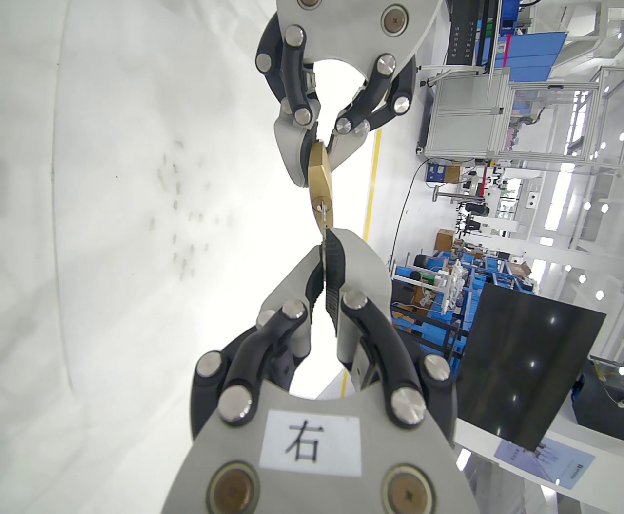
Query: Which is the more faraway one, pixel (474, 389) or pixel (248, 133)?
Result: Pixel (474, 389)
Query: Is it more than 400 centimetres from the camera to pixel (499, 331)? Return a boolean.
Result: False
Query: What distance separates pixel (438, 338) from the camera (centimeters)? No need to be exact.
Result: Around 251 centimetres
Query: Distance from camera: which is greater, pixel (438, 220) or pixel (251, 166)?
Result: Pixel (438, 220)
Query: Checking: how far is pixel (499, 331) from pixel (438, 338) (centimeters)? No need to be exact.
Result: Around 71 centimetres
